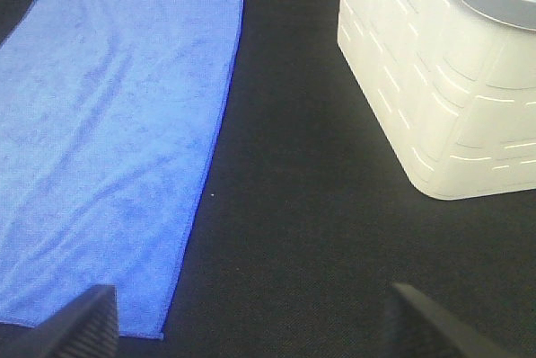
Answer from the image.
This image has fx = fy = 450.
In the pointing direction, the distance still to close between the jaws and the towel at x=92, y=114 is 391 mm.
To grasp the towel, the jaws have to slide left.
